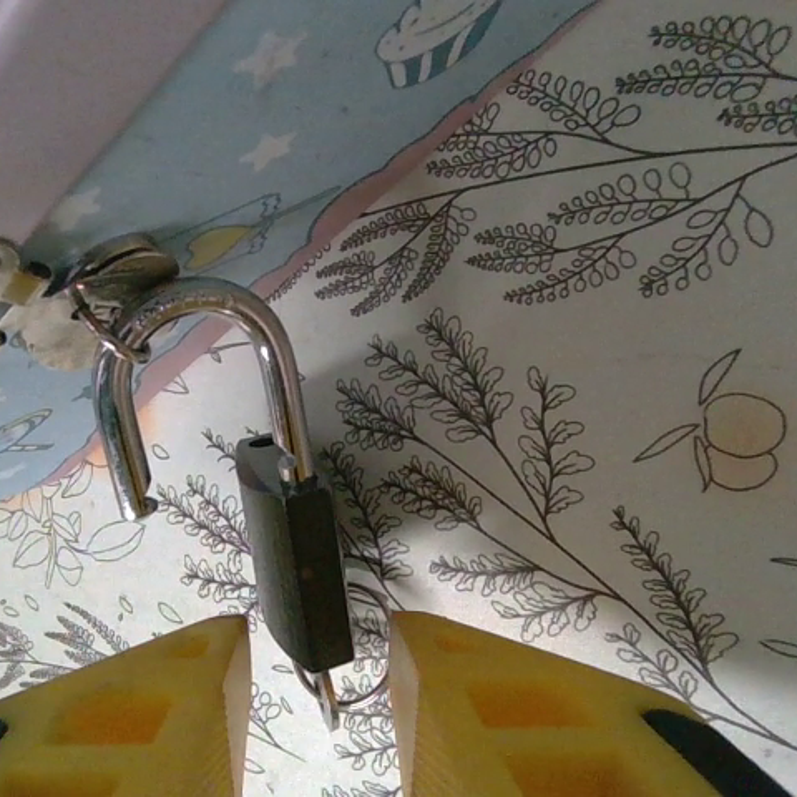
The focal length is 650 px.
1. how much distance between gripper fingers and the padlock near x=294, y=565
About 0.5 in.
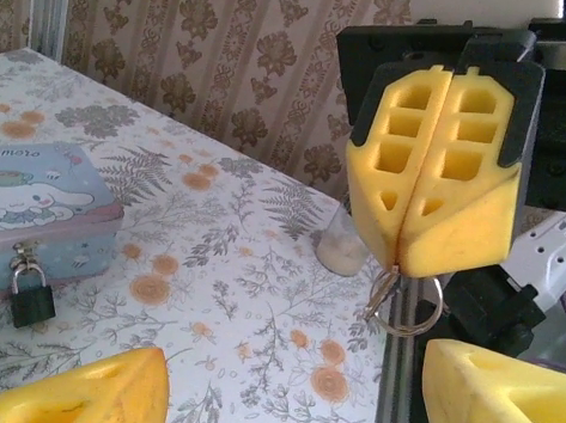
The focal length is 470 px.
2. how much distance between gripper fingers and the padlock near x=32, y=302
About 14.4 in.
